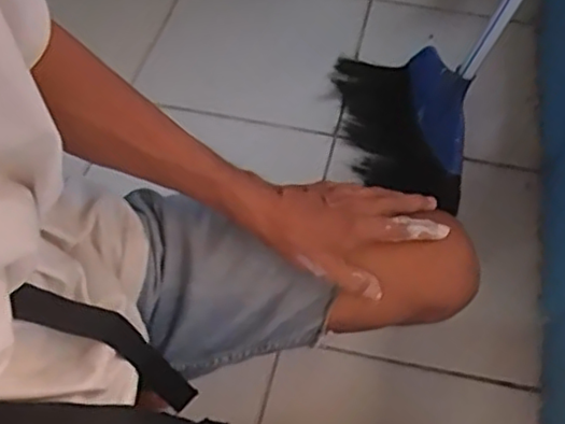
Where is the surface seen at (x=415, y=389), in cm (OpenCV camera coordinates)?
(15.4, 20.4, 77.8)

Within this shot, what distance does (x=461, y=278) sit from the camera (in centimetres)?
60.4

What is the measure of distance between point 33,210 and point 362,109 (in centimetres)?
70.0

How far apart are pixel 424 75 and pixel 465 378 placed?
16.88 inches

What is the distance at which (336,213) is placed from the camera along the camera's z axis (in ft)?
1.880

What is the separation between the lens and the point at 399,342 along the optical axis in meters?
0.806

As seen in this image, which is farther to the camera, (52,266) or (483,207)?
(483,207)

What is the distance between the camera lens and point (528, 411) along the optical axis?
0.755m

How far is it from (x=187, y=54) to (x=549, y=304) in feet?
2.362

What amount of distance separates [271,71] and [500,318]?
21.75 inches

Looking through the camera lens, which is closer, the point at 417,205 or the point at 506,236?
the point at 417,205

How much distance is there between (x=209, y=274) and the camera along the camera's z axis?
573 mm

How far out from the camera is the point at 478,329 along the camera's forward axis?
32.62 inches

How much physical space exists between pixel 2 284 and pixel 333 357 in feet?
1.544

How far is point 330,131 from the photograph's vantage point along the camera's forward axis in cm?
101.9

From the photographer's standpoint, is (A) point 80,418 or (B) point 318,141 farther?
(B) point 318,141

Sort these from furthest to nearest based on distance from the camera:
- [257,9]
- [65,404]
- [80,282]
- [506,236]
[257,9], [506,236], [80,282], [65,404]

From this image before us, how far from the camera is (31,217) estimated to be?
0.408 metres

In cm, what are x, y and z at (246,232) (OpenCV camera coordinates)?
(-3.0, 1.8, 58.0)

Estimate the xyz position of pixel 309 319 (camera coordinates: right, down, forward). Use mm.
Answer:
(24, 94, 602)

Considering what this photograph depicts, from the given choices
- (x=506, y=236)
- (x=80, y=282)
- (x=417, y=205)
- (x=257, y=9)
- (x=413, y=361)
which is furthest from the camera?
(x=257, y=9)

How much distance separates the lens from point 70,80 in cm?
48.1

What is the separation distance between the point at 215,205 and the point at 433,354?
0.392m
